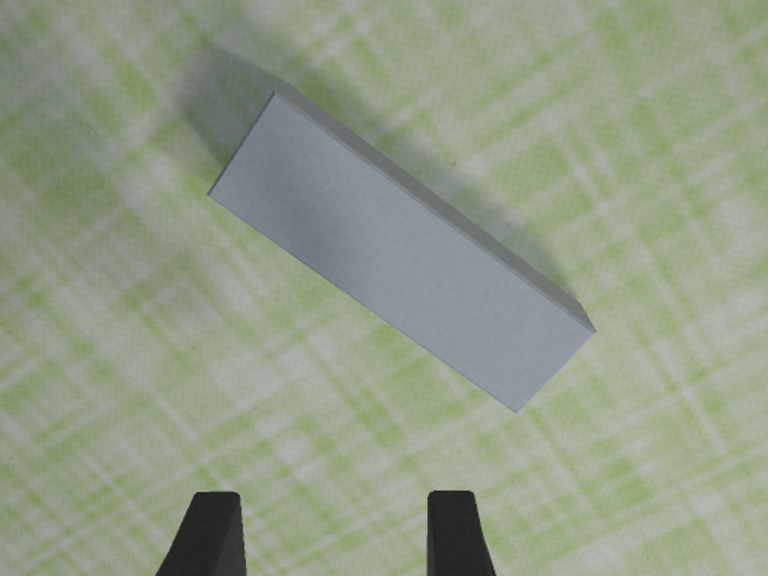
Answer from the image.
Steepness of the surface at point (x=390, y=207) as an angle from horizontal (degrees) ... 0
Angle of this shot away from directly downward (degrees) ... 21
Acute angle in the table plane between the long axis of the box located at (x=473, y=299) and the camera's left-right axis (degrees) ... 36
